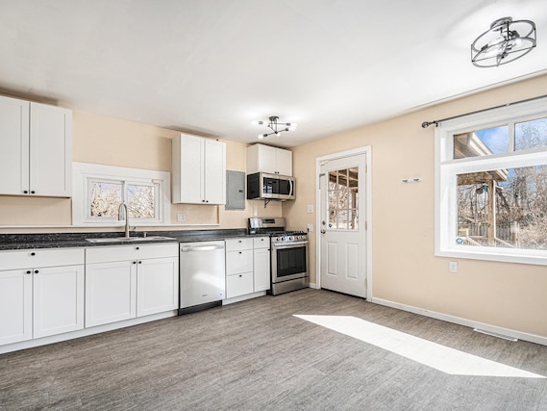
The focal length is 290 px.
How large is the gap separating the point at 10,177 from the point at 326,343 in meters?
3.51

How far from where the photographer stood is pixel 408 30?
6.76 ft

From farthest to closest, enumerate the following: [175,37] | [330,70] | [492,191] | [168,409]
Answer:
[492,191], [330,70], [175,37], [168,409]

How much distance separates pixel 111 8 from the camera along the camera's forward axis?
1.85m

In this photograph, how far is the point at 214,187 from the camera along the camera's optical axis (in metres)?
4.37

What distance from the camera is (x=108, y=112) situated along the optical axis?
359 cm

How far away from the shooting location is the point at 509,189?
305cm

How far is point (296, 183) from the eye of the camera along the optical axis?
5.32 meters

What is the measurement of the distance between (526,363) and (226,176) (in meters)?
4.16

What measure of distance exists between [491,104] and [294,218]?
129 inches

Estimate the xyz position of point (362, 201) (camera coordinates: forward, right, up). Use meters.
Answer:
(4.26, 1.31, 0.06)

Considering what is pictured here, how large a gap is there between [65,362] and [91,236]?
157cm

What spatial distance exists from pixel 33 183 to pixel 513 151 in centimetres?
494

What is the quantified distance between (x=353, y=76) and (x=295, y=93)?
0.65m

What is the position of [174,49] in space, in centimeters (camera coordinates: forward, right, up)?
(231, -79, 124)

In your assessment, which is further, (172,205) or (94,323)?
(172,205)

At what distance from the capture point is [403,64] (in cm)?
251

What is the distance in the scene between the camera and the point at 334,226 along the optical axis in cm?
470

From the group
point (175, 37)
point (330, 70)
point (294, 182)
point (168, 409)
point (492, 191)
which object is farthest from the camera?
point (294, 182)

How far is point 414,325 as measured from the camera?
10.5ft

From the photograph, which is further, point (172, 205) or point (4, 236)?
point (172, 205)

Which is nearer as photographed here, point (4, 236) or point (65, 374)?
point (65, 374)

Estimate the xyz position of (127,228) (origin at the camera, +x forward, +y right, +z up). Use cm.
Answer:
(370, -187, -30)
